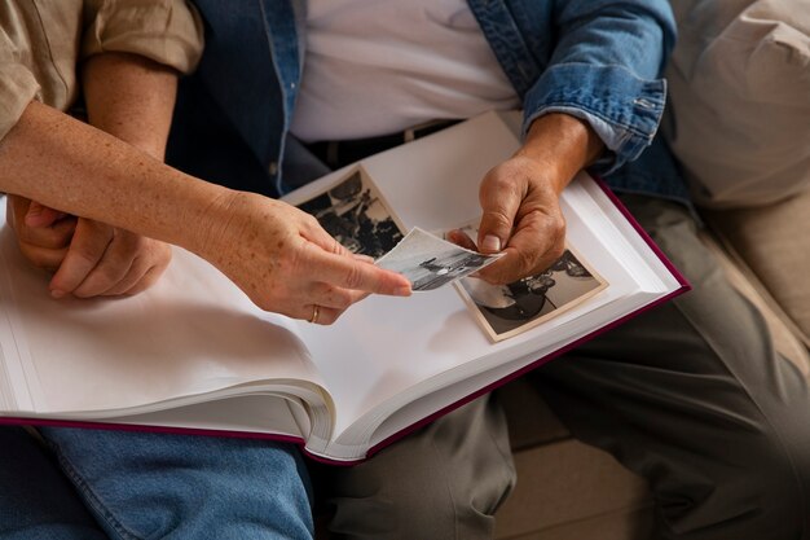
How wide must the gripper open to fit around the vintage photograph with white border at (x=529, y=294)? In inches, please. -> It measures about 4.1 inches.
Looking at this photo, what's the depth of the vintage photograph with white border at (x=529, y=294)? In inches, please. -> 43.5 inches, roughly.
